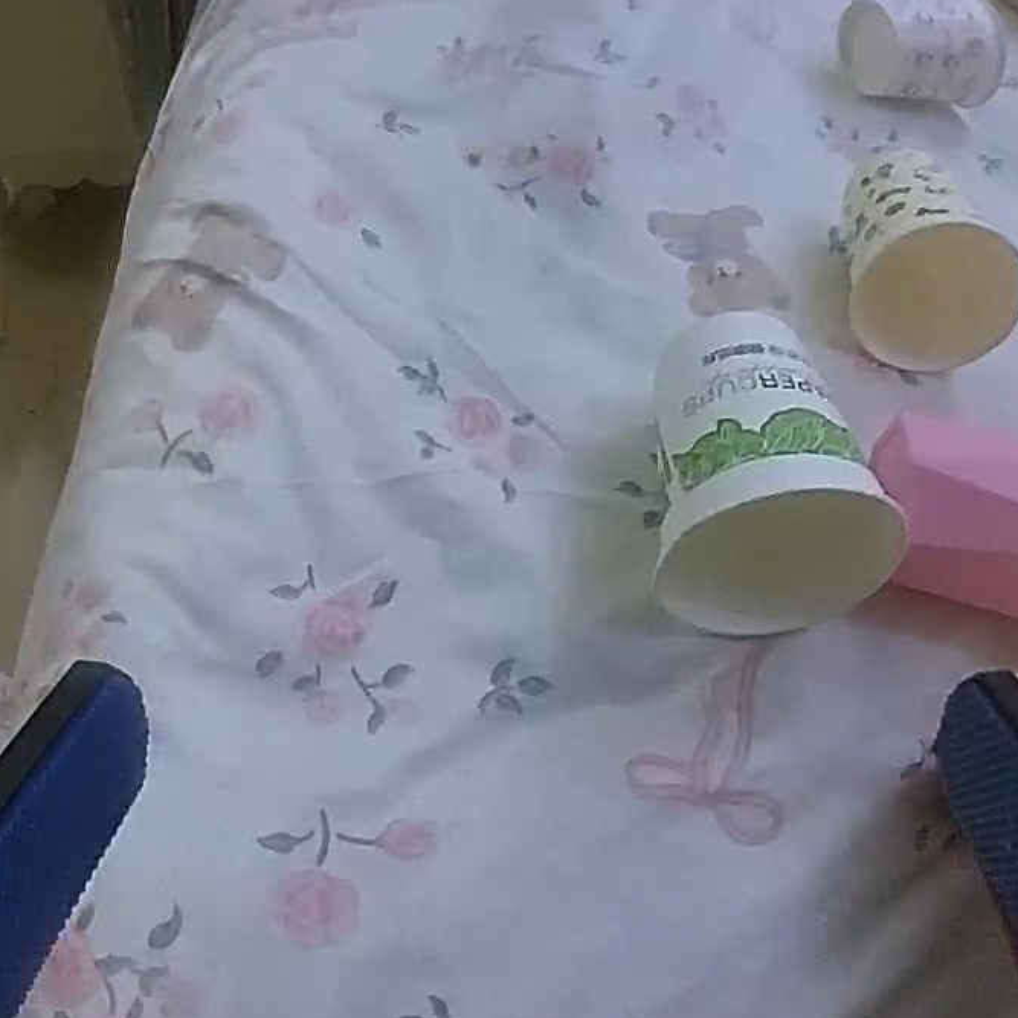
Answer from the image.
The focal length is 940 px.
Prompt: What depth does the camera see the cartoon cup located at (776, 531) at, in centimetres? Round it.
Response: 24 centimetres

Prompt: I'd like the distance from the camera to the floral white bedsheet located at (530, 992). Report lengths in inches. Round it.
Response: 8 inches

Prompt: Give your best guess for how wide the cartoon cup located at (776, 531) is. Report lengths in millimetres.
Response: 55 millimetres

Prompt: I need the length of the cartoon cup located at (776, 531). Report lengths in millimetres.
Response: 94 millimetres

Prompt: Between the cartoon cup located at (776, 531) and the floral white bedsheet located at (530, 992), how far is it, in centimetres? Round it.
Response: 14 centimetres

